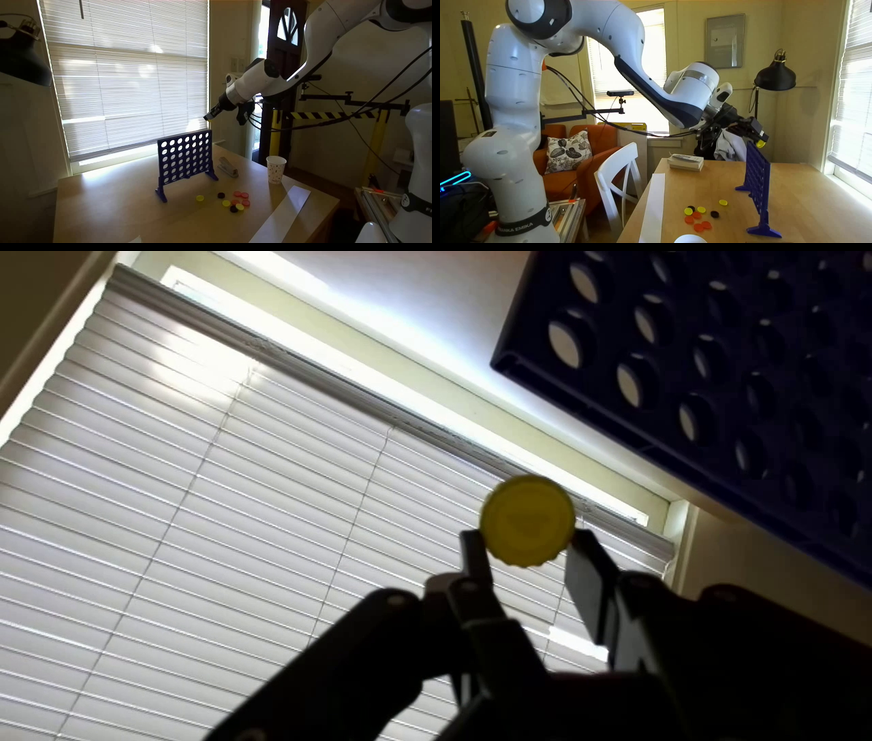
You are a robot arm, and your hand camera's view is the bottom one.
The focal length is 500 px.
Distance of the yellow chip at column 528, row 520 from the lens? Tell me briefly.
16.2 centimeters, roughly.
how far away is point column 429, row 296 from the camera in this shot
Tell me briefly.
Close to 56.6 centimeters.
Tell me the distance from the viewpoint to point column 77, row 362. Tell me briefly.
Close to 55.5 centimeters.
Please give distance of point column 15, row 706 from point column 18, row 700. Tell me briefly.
Around 0.5 centimeters, point to point.
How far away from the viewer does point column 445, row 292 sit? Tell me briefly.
Roughly 54.8 centimeters from the viewpoint.
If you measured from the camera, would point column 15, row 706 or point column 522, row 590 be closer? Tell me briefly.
Closer: point column 15, row 706
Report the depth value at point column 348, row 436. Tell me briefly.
About 65.5 centimeters.
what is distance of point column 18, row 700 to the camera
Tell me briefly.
Around 49.4 centimeters.
